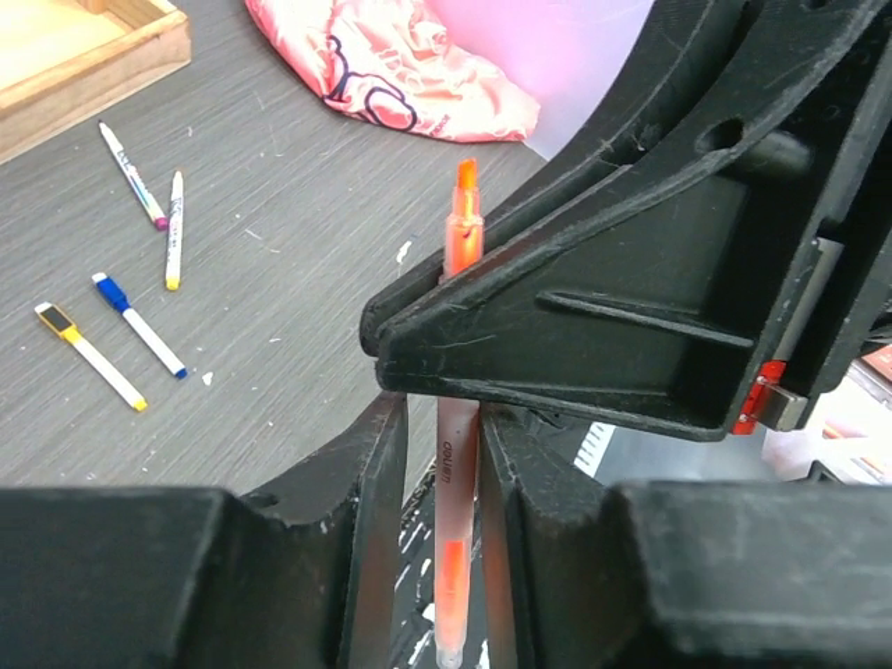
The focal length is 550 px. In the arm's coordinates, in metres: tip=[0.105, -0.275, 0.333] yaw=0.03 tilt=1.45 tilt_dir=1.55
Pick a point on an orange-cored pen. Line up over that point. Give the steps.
Orange-cored pen: pixel (456, 414)
Going straight down, the gripper lands at: (438, 398)
Offset right in the picture: about -0.003 m
Offset up in the picture: about -0.013 m
Picture right, in the arm's axes = (cos(yaw), sin(yaw)) = (cos(0.03), sin(0.03)) = (1.000, 0.030)
Picture up, in the arm's axes = (-sin(yaw), cos(yaw)) = (-0.030, 1.000)
Move = offset right * picture right + offset up * picture up = -0.003 * (1.000, 0.030) + (-0.013) * (-0.030, 1.000) = (-0.003, -0.013) m
New position = tip + move = (0.105, -0.275) + (-0.003, -0.013) = (0.102, -0.288) m
Distance to move = sqrt((-0.003)^2 + (-0.013)^2) = 0.013 m
Lined up before moving (within 0.02 m)? 0.013 < 0.02, so yes
